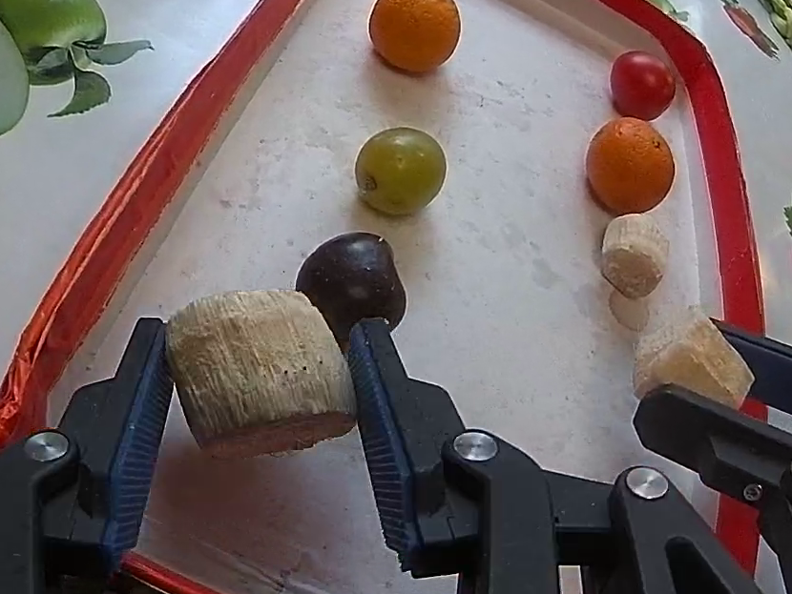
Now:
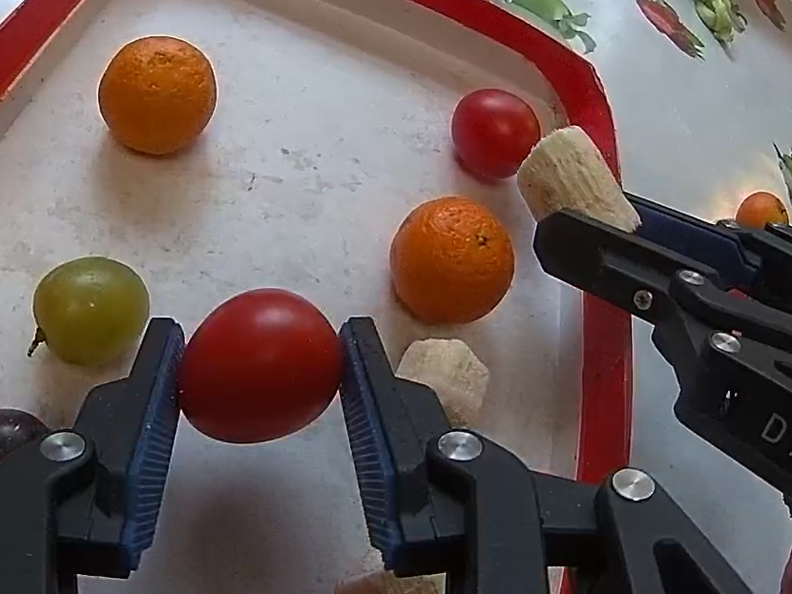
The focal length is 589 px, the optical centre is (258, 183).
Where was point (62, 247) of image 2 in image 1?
[353, 132]
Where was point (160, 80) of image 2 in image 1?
[430, 10]
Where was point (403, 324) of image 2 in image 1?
[596, 213]
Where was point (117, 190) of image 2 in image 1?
[387, 94]
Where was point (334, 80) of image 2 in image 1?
[521, 38]
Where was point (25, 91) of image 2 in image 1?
[297, 15]
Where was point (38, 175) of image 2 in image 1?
[321, 79]
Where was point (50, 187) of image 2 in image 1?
[333, 89]
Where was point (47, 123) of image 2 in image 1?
[318, 42]
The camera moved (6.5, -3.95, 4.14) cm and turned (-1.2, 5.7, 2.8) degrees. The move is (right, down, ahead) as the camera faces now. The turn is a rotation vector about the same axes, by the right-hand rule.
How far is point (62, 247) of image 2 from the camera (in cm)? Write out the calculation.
Same point in image 1: (353, 132)
Lens distortion: too large to triangulate
Estimated depth ≈ 15.5 cm
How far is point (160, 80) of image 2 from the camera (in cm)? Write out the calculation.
Same point in image 1: (430, 10)
Lens distortion: too large to triangulate
Estimated depth ≈ 16.0 cm
